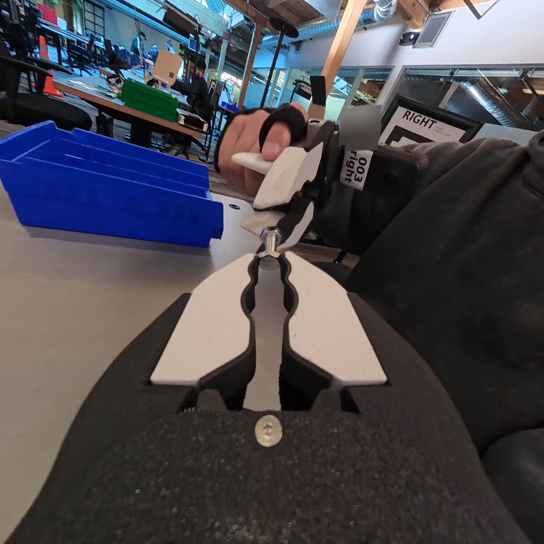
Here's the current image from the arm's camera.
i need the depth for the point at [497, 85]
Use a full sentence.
Relative to the camera, the point at [497, 85] sits at a depth of 10.8 feet.
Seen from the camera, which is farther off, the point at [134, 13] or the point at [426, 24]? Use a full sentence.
Of the pair the point at [134, 13] and the point at [426, 24], the one farther out is the point at [134, 13].
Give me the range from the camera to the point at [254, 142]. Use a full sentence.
In this image, the depth of the point at [254, 142] is roughly 0.7 feet.
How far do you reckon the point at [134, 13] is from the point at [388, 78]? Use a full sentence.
Measured in 3D, the distance from the point at [134, 13] to the point at [388, 78] is 17.6 feet.
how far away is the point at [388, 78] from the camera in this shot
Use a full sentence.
The estimated depth of the point at [388, 78] from the camera is 12.9 feet.
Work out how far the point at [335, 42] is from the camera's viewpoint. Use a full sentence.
The camera is separated from the point at [335, 42] by 11.2 feet.
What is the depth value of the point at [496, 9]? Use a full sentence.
The distance from the camera to the point at [496, 9] is 9.1 feet.
